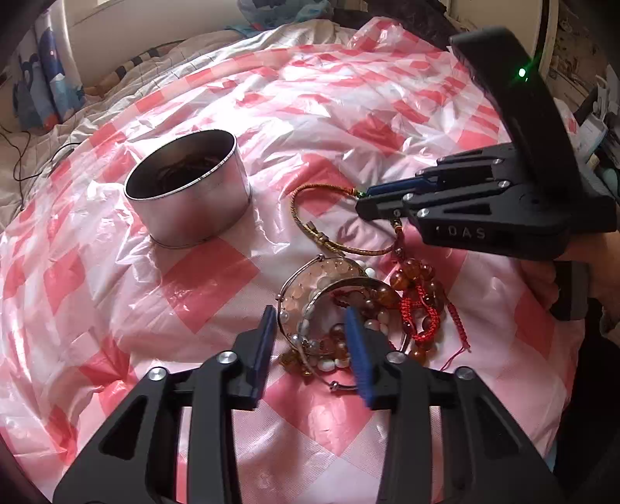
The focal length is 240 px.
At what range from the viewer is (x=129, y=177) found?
5.83 inches

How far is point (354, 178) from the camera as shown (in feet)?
0.629

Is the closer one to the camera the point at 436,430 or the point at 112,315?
the point at 436,430

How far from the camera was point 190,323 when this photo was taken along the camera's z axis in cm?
12.5

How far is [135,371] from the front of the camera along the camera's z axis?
0.367 ft

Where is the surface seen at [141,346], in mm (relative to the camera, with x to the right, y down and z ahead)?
(-107, 60, 118)

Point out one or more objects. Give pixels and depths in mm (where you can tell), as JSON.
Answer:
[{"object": "thin silver bangle", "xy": [310, 295]}, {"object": "round metal tin", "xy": [186, 190], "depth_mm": 129}, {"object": "red knotted cord bracelet", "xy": [422, 310]}]

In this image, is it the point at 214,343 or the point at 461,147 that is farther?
the point at 461,147

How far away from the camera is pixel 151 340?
0.119 metres

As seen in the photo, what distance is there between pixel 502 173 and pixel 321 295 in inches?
5.06

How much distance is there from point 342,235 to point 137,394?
149mm

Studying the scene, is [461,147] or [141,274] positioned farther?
[461,147]

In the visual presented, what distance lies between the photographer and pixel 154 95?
1.056ft

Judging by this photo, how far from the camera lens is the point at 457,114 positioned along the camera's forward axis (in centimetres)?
28.1

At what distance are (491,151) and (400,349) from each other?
147mm

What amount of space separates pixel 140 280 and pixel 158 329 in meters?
0.044

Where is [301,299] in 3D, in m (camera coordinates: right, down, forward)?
(-0.004, 0.026, 0.135)

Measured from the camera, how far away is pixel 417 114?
278 millimetres
